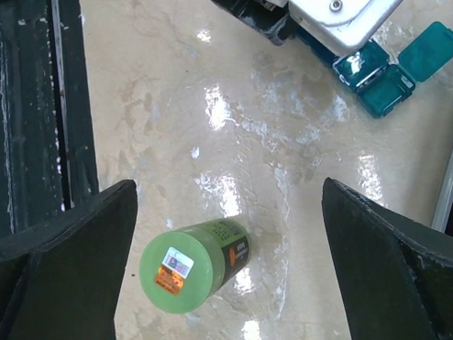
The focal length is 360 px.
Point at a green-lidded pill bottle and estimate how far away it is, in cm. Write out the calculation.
Location: (189, 261)
Edges: (168, 232), (218, 288)
Size in pixels = √((218 − 168)² + (288 − 232)²) = 75 px
True size ≈ 4.7 cm
Depth = focal length × true size ÷ size in pixels = 360 × 4.7 ÷ 75 = 22.6 cm
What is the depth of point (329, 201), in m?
0.138
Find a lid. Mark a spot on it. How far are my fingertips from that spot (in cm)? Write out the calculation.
Where the fingertips would meet: at (228, 187), depth ≈ 14.9 cm
Lid: at (437, 44), depth ≈ 25.9 cm
Ahead = object depth − fingertip depth = 25.9 − 14.9 = 11.0 cm
Right of the fingertips ≈ 15.1 cm
Down from the fingertips ≈ -9.0 cm
Straight-line distance = √(ahead² + right² + down²) = √(11.0² + 15.1² + (-9.0)²) = 20.7 cm
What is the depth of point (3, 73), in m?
0.403
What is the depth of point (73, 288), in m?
0.090
